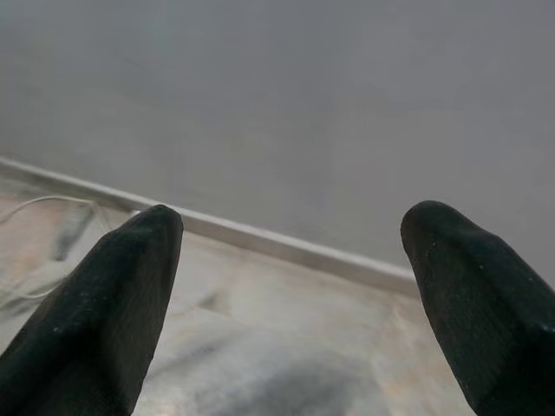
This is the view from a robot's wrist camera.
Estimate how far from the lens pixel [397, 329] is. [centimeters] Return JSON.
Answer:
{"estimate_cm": 78.0}
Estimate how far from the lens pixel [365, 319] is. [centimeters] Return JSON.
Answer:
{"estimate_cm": 79.8}
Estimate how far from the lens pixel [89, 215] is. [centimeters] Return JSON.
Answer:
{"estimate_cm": 96.3}
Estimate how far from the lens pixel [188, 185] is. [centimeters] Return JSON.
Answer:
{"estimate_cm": 78.6}
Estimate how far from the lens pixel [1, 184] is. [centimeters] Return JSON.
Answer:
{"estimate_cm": 105.1}
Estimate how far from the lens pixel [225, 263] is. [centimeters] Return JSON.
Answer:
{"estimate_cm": 87.4}
